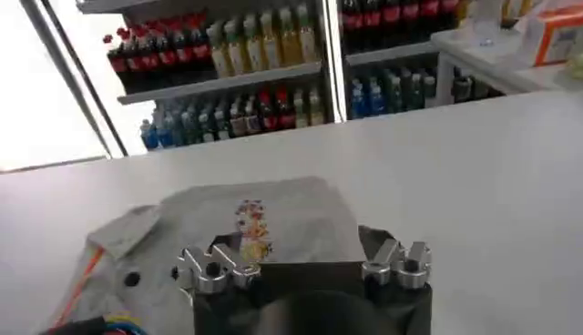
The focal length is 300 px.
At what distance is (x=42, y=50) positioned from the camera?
1.840m

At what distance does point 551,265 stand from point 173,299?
0.338m

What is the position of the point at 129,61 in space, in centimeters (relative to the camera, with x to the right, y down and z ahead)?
(-67.5, -45.5, 122.0)

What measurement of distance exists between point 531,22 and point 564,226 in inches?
21.27

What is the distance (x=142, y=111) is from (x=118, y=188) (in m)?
1.747

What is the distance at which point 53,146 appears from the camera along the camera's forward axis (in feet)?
7.303

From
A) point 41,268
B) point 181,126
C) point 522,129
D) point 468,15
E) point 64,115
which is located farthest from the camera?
point 64,115

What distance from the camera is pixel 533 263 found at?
0.256m

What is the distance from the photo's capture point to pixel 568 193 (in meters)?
0.315

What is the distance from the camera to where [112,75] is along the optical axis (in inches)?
73.82

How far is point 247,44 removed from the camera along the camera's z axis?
1.194 metres

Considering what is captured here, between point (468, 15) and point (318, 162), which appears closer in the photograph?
point (318, 162)

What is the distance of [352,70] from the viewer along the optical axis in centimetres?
140.6

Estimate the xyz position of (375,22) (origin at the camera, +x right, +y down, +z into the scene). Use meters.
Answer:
(0.305, -0.571, 1.135)

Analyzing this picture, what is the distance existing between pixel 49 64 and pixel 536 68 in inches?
96.71

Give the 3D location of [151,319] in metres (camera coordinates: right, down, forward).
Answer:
(-0.131, 0.134, 0.272)

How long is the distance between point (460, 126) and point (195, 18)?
3.740ft

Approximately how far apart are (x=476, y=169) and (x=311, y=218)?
0.216 meters

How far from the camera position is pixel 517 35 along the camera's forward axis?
825 millimetres

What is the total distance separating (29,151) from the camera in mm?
2257

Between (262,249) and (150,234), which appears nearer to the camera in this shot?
(262,249)

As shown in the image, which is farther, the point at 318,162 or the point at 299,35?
the point at 299,35

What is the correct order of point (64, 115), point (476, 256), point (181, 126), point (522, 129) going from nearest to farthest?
1. point (476, 256)
2. point (522, 129)
3. point (181, 126)
4. point (64, 115)
